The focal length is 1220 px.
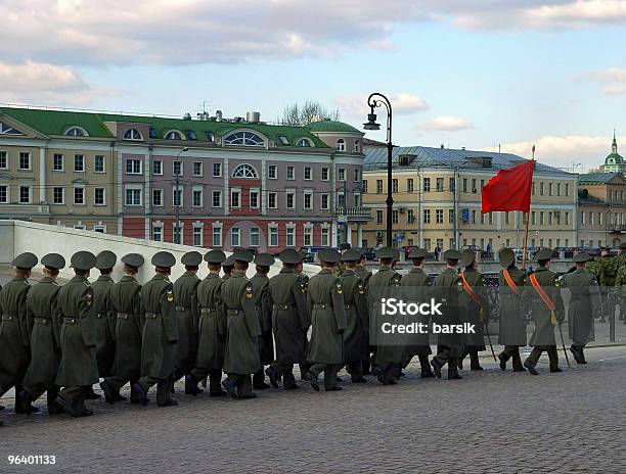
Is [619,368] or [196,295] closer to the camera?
[196,295]

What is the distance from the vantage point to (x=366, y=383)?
17453 millimetres

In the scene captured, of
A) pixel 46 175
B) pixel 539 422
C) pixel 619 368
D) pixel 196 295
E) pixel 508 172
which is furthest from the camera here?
pixel 46 175

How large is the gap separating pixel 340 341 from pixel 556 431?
4799mm

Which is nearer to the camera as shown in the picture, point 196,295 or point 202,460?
point 202,460

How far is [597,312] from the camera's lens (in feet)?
89.2

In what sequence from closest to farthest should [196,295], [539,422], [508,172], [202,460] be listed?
1. [202,460]
2. [539,422]
3. [196,295]
4. [508,172]

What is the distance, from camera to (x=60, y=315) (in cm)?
1408

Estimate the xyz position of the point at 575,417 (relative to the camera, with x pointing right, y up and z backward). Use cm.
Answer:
(283, -195, -1320)

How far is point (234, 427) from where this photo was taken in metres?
12.8

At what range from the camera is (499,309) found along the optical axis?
752 inches

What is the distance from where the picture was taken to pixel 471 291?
18500 mm

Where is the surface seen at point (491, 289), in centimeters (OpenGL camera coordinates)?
(293, -86, -2002)

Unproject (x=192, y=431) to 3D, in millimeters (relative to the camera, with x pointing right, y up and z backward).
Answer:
(-1236, -2004, -12562)

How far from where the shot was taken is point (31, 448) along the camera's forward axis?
11531 millimetres

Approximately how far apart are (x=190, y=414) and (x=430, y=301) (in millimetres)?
5013

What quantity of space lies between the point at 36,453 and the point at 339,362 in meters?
5.93

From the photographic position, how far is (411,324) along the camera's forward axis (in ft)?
57.2

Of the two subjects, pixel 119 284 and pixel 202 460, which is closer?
pixel 202 460

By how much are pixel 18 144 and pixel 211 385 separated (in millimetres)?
64693

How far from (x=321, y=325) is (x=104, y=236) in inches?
822

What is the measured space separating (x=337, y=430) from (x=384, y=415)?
126cm

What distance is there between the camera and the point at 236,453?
11.2 metres
